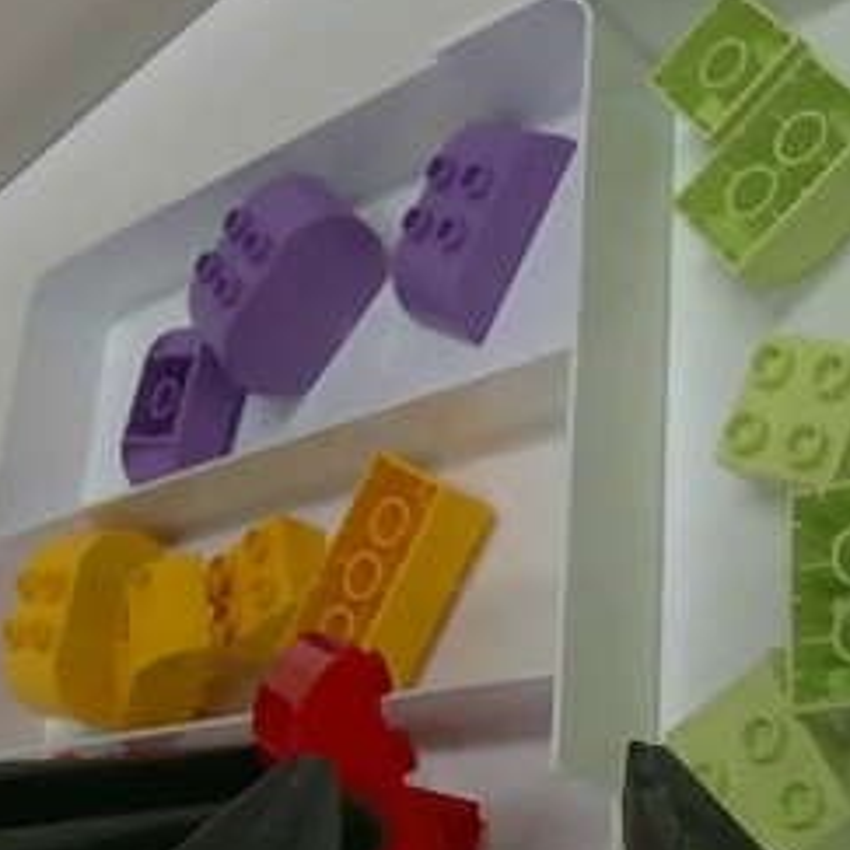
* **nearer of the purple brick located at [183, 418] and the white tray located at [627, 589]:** white tray
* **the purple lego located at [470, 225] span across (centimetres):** 3.4
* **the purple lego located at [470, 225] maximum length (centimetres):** 6.0
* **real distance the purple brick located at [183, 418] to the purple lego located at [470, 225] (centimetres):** 12.1
